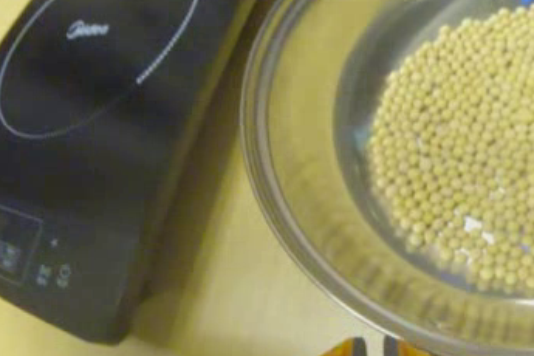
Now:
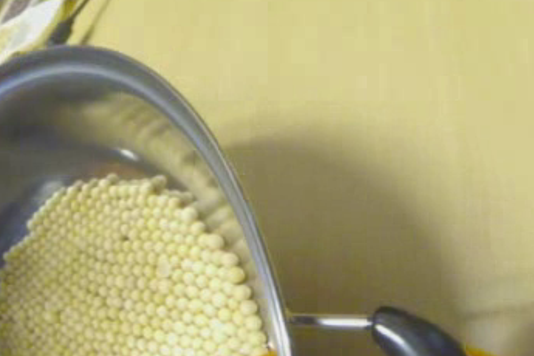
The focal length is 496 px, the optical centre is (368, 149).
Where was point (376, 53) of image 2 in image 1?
out of view
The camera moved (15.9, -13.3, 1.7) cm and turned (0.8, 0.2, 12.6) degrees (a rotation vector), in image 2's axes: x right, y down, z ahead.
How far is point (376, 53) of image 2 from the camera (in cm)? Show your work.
Same point in image 1: out of view, so can't triangulate
Estimated depth ≈ 30.0 cm
